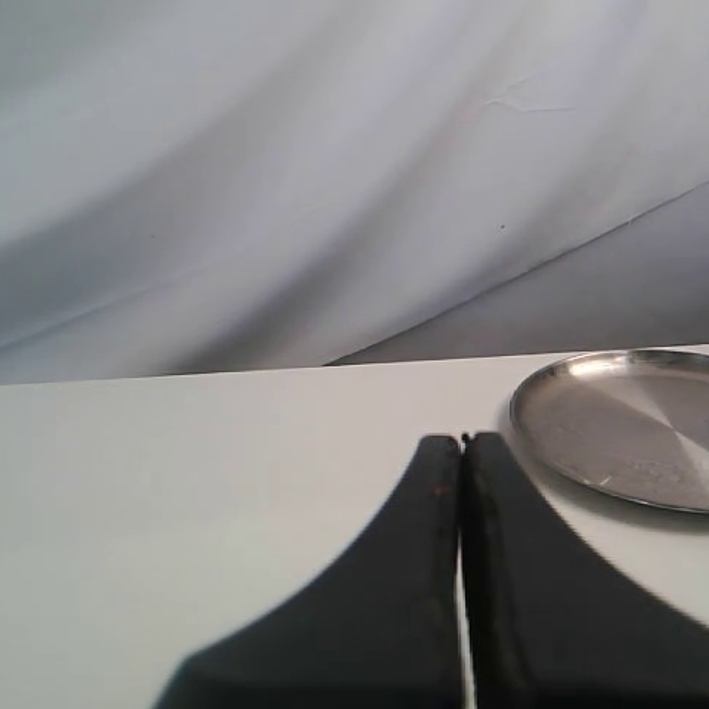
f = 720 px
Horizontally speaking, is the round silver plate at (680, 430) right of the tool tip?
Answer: yes
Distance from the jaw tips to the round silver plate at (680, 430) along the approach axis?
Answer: ~29.1 centimeters
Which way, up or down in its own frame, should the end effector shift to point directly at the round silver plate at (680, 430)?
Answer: down
